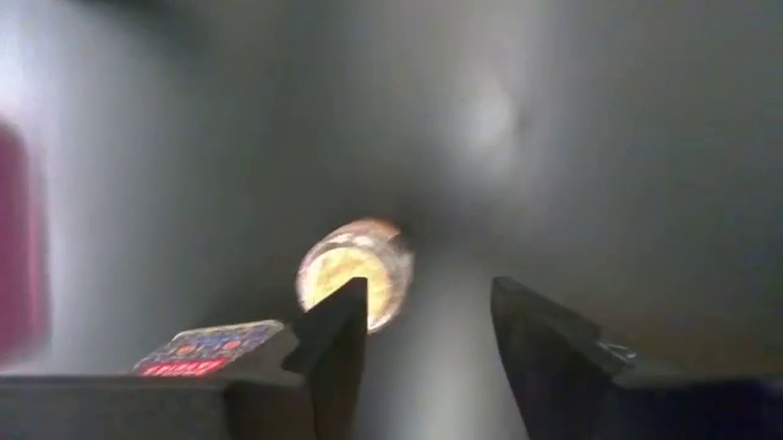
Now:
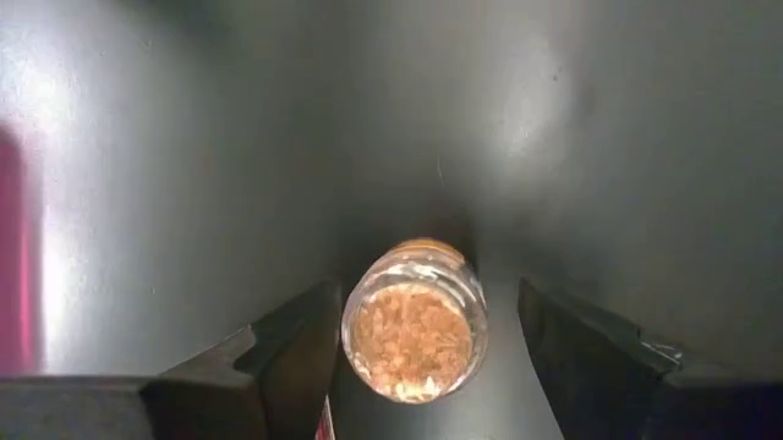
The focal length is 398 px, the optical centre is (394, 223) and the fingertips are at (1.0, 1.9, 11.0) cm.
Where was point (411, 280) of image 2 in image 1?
[349, 246]
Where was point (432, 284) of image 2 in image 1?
[365, 248]
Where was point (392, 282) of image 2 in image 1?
[335, 247]
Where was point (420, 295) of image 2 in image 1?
[355, 256]
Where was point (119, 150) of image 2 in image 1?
[110, 149]
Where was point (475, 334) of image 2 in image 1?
[395, 284]
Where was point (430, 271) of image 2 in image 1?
[366, 241]
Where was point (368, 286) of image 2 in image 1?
[318, 250]
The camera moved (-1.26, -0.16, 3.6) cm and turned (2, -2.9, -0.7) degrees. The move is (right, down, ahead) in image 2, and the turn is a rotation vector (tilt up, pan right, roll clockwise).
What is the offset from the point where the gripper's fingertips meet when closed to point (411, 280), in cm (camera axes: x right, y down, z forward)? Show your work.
Match in image 1: (349, 246)
Lens distortion: small
Corrected for the turn = (349, 246) rotated by (-2, 2.9, 0.7) degrees = (369, 259)
Shift in x = 369 - 411 = -42 px
Pixels from centre = 369 - 394 = -25 px
Depth = (focal length · move right - pixels from centre · move ahead) / shift = (398 · (-1.26) - (-25) · 3.6) / (-42) = (-501.48 - (-90)) / (-42) = -411.48 / (-42) = 9.8 cm
Right of the camera = (x - centre x) · depth / focal length = (411 - 394) · 9.8 / 398 = 0.4 cm
Down from the camera = (y - centre y) · depth / focal length = (280 - 223) · 9.8 / 398 = 1.4 cm
From the fingertips = (right, down, depth) - fingertips = (0.4, 1.4, 9.8) - (1.0, 1.9, 11.0) = (-0.6, -0.5, -1.2) cm
Is that point where the fingertips would close? yes
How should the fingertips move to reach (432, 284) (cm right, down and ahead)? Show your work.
Match in image 1: (365, 248)
Lens distortion: small
Corrected for the turn = (365, 248) rotated by (-2, 2.9, 0.7) degrees = (385, 262)
Shift in x = 385 - 432 = -47 px
Pixels from centre = 385 - 394 = -9 px
Depth = (focal length · move right - pixels from centre · move ahead) / shift = (398 · (-1.26) - (-9) · 3.6) / (-47) = (-501.48 - (-32.4)) / (-47) = -469.08 / (-47) = 10.0 cm
Right of the camera = (x - centre x) · depth / focal length = (432 - 394) · 10.0 / 398 = 1.0 cm
Down from the camera = (y - centre y) · depth / focal length = (284 - 223) · 10.0 / 398 = 1.5 cm
From the fingertips = (right, down, depth) - fingertips = (1.0, 1.5, 10.0) - (1.0, 1.9, 11.0) = (0.0, -0.4, -1.0) cm
Is that point where the fingertips would close? yes
